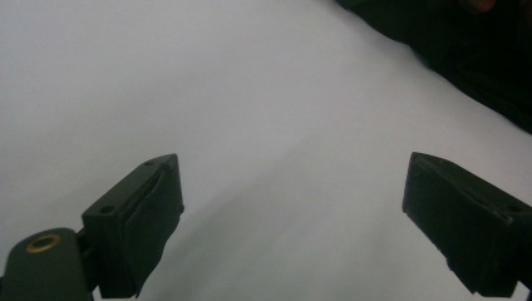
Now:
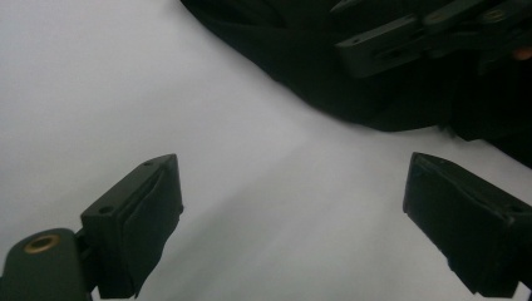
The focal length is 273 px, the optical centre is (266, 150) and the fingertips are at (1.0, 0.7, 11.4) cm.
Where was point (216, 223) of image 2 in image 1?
[216, 219]
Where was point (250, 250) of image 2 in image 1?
[249, 245]
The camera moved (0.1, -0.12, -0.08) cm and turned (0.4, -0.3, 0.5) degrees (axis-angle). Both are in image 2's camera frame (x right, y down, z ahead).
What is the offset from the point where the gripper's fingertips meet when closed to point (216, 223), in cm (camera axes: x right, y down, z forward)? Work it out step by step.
Same point in image 1: (216, 219)
Lens distortion: small
Without the rotation = (216, 219) rotated by (-0.4, 0.3, -0.5) degrees = (218, 221)
Disparity in x = 218 − 216 = 2 px, too small to triangulate
Depth ≈ 13.4 cm
Right of the camera = (x − centre x) × depth / focal length = (216 − 266) × 13.4 / 273 = -2.5 cm
Down from the camera = (y − centre y) × depth / focal length = (223 − 150) × 13.4 / 273 = 3.6 cm
Offset = (right, down, depth) − fingertips = (-2.5, 3.6, 13.4) − (1.0, 0.7, 11.4) = (-3.5, 2.9, 2.0) cm
Between the fingers? no
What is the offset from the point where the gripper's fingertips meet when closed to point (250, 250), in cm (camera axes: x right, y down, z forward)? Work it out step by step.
Same point in image 1: (249, 245)
Lens distortion: small
Without the rotation = (249, 245) rotated by (-0.4, 0.3, -0.5) degrees = (251, 247)
Disparity in y = 247 − 250 = -3 px, too small to triangulate
Depth ≈ 13.0 cm
Right of the camera = (x − centre x) × depth / focal length = (250 − 266) × 13.0 / 273 = -0.8 cm
Down from the camera = (y − centre y) × depth / focal length = (250 − 150) × 13.0 / 273 = 4.8 cm
Offset = (right, down, depth) − fingertips = (-0.8, 4.8, 13.0) − (1.0, 0.7, 11.4) = (-1.8, 4.1, 1.6) cm
Between the fingers? no
